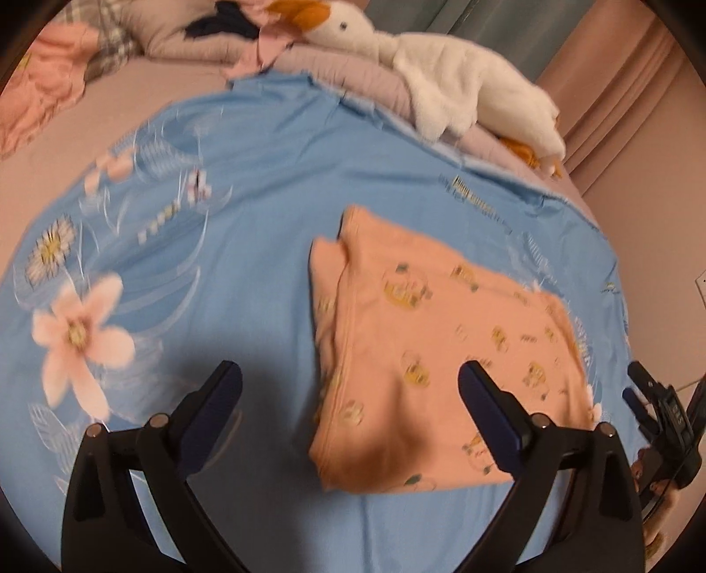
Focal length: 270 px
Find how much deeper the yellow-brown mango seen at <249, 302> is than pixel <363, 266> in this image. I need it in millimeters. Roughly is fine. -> I can't tell, because I don't see any yellow-brown mango.
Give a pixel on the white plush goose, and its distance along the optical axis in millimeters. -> <441, 75>, 395 millimeters
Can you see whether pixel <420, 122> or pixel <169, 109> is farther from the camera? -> It's pixel <420, 122>.
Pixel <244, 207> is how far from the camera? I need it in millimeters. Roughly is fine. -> It's 209 millimeters away.
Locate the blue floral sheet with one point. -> <247, 185>
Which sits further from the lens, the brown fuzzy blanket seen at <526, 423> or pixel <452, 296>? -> I don't see a brown fuzzy blanket.
